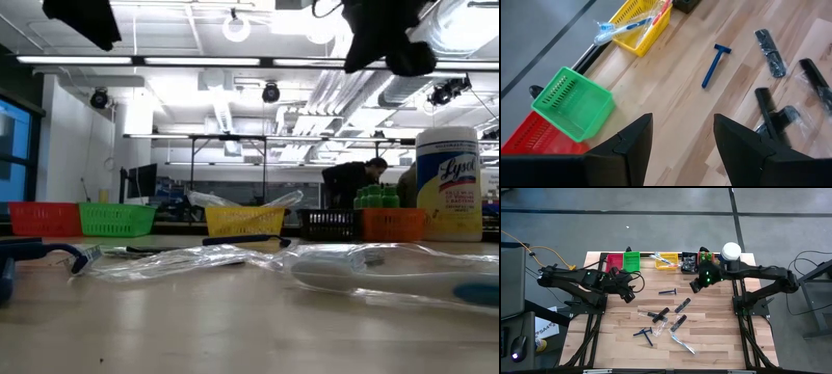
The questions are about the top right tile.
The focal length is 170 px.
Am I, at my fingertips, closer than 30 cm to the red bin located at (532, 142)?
no

